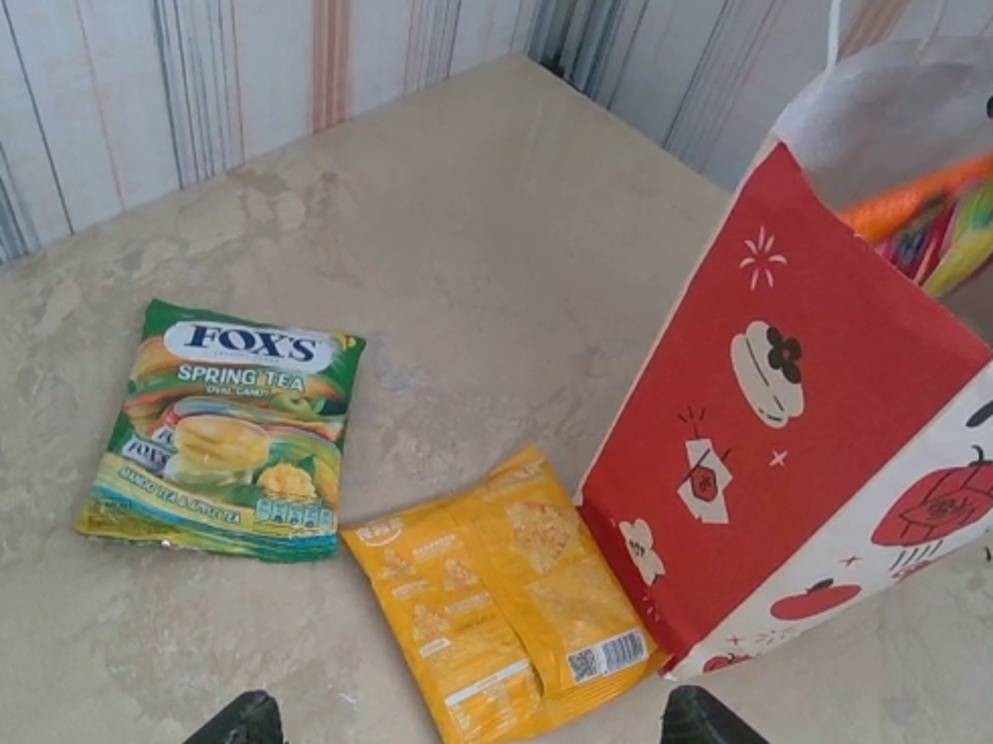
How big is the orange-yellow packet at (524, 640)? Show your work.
Real size ≈ 13.4 cm
Endpoints: (454, 495), (564, 723)
Size in pixels = √((564 - 454)² + (723 - 495)²) = 253 px
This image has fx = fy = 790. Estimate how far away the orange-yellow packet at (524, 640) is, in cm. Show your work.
Distance from the camera = focal length · real size / size in pixels = 790 · 13.4 / 253 = 41.8 cm
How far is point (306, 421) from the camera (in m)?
0.45
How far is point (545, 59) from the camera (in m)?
0.80
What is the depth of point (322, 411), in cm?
45.6
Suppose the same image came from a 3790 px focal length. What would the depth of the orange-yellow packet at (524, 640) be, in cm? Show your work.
Distance from the camera = focal length · real size / size in pixels = 3790 · 13.4 / 253 = 200.7 cm
